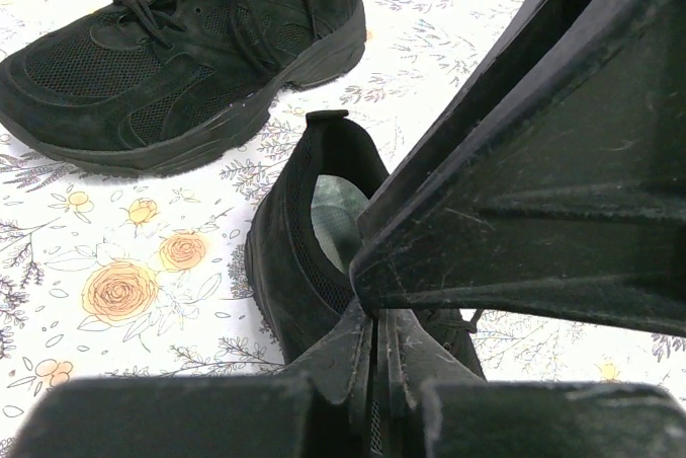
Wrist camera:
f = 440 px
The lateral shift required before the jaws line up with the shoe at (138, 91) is 146 millimeters to the left.
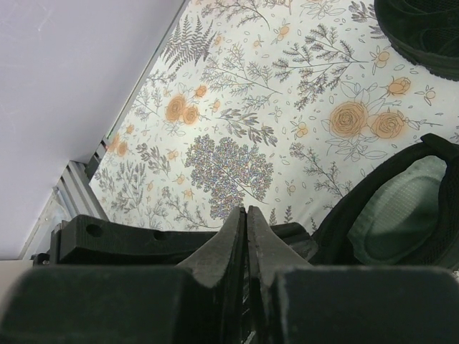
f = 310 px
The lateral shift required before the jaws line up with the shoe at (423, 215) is 126 millimeters to the right.
